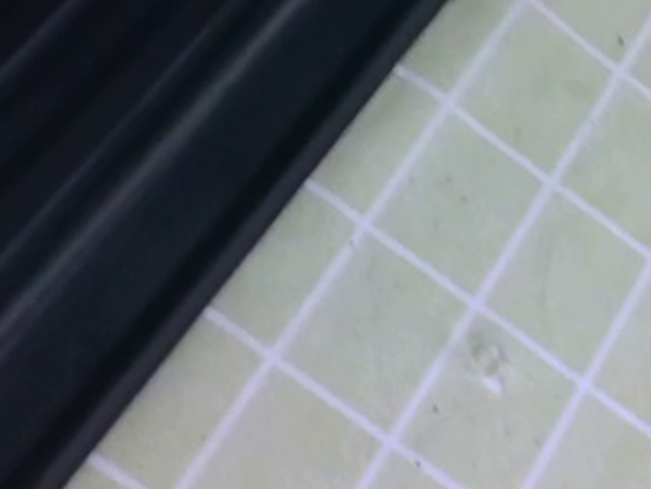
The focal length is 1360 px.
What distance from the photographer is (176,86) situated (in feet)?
1.201

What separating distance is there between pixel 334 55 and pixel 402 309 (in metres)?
0.076

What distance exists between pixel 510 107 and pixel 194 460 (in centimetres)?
14.2

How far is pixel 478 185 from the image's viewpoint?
40.8cm

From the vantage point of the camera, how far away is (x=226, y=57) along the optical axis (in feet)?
1.220

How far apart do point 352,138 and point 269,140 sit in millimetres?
34

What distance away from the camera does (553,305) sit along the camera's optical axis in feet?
1.324

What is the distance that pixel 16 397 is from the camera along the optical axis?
349 millimetres

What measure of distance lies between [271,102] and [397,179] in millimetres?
49

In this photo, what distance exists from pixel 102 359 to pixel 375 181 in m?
0.097

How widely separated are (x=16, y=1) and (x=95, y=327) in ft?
0.289

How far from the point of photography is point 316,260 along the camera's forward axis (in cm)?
39.2

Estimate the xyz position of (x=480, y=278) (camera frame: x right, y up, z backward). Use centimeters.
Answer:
(4.6, -1.0, -40.1)

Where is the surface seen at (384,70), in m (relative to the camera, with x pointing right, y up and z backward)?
(0.017, 0.051, -0.398)

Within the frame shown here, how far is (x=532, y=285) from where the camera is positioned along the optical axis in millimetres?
404

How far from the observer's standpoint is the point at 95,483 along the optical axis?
0.362 meters

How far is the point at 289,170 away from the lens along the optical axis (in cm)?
38.4

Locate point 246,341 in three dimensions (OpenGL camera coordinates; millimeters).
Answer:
(-22, -27, -381)
